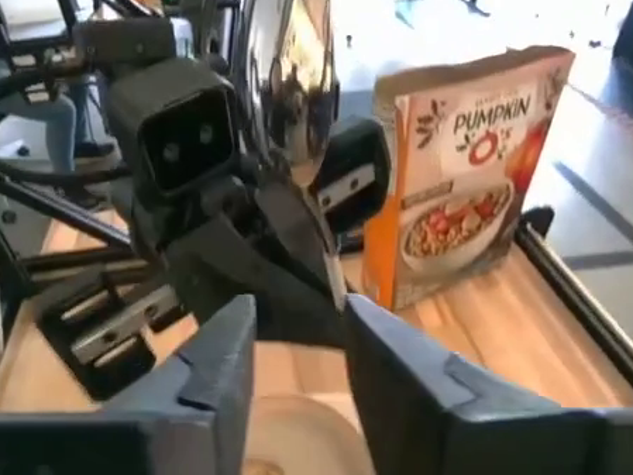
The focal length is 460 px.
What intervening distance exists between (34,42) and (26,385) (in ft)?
4.595

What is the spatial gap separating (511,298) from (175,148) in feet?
1.815

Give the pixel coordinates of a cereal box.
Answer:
(458, 174)

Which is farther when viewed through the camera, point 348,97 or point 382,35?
point 382,35

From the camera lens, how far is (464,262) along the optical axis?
2.024ft

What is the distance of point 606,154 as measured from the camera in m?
2.530

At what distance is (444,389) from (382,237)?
49.9 cm

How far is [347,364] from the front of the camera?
4.05 inches

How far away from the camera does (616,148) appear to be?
2.565 metres

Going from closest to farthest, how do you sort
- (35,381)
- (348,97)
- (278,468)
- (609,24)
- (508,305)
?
(278,468)
(35,381)
(508,305)
(348,97)
(609,24)

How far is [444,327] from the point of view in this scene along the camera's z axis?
59.2 cm

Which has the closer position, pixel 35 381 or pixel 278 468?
pixel 278 468

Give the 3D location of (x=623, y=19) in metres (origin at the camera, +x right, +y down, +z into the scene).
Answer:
(2.345, -1.680, 3.794)

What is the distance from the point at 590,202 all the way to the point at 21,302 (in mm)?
2315

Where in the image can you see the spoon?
[289,75]

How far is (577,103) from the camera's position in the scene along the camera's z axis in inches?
117.45

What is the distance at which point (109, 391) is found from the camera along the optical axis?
0.622 feet

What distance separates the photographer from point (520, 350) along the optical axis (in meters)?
0.568

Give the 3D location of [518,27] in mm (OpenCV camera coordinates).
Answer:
(1671, -1758, 4031)
